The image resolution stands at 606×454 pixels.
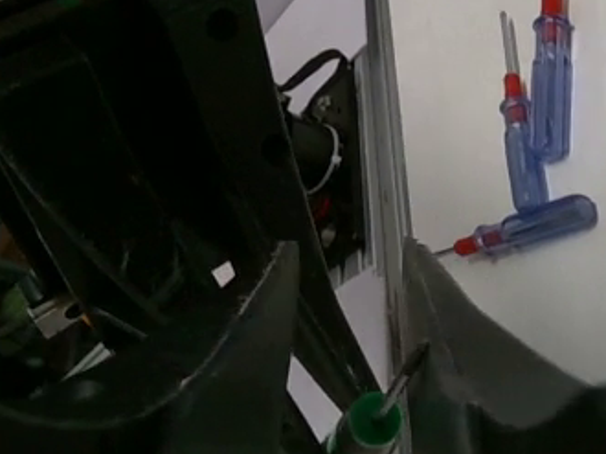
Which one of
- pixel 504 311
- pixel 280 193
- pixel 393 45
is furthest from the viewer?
pixel 393 45

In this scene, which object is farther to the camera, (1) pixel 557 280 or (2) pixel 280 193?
(1) pixel 557 280

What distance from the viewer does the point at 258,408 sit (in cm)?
10.5

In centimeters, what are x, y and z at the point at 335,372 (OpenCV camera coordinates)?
(0.8, 3.6, 18.1)

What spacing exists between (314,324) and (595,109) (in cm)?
30.4

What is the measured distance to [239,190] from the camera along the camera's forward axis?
0.169m

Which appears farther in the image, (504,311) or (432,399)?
(504,311)

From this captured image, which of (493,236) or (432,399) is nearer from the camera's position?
(432,399)

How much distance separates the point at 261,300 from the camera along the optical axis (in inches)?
4.32

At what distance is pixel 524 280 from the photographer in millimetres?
424

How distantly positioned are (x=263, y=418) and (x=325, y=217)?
0.528 meters

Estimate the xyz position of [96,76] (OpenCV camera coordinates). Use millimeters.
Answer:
(-41, -30, 147)

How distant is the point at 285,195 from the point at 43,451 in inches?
5.12

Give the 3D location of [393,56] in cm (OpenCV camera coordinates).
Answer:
(8.3, -15.5, 64.1)

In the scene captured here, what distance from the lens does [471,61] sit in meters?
0.531

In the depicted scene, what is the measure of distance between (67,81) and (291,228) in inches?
2.38

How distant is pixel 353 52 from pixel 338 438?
0.589 m

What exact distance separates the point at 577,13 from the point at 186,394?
1.459 ft

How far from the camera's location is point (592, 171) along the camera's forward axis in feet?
1.312

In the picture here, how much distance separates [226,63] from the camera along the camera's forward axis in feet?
0.526

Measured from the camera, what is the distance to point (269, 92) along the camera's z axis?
0.168 m

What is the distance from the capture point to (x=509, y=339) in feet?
0.304

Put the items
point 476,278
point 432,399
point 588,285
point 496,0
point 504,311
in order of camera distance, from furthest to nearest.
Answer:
1. point 496,0
2. point 476,278
3. point 504,311
4. point 588,285
5. point 432,399
